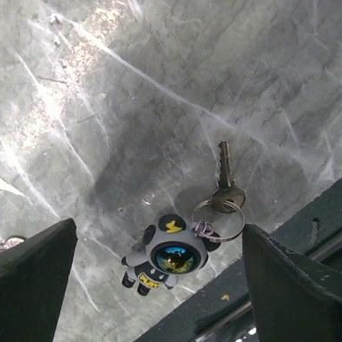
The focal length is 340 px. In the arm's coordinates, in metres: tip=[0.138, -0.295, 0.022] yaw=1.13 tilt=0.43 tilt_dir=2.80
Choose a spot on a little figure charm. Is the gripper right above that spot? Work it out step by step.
Little figure charm: at (167, 255)
Going straight down, the gripper lands at: (158, 231)
Gap right in the image ≈ 0.005 m
Gap up in the image ≈ -0.005 m
Image right, in the arm's axes = (cos(yaw), sin(yaw)) = (cos(1.13), sin(1.13)) = (0.427, 0.904)
Image up, in the arm's axes = (-sin(yaw), cos(yaw)) = (-0.904, 0.427)
Move = gap right × image right + gap up × image up = 0.005 × (0.427, 0.904) + (-0.005) × (-0.904, 0.427) = (0.007, 0.002) m
New position = tip + move = (0.138, -0.295) + (0.007, 0.002) = (0.145, -0.293) m
Distance to move = √(0.007² + 0.002²) = 0.007 m
Lined up (within 0.02 m)? 0.007 < 0.02, so yes
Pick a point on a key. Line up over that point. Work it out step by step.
Key: at (226, 183)
Going straight down, the gripper lands at: (158, 231)
Gap right in the image ≈ 0.029 m
Gap up in the image ≈ 0.018 m
Image right, in the arm's axes = (cos(yaw), sin(yaw)) = (cos(1.13), sin(1.13)) = (0.427, 0.904)
Image up, in the arm's axes = (-sin(yaw), cos(yaw)) = (-0.904, 0.427)
Move = gap right × image right + gap up × image up = 0.029 × (0.427, 0.904) + 0.018 × (-0.904, 0.427) = (-0.004, 0.034) m
New position = tip + move = (0.138, -0.295) + (-0.004, 0.034) = (0.134, -0.261) m
Distance to move = √((-0.004)² + 0.034²) = 0.034 m
Lined up before moving (within 0.02 m)? 0.034 ≥ 0.02, so no
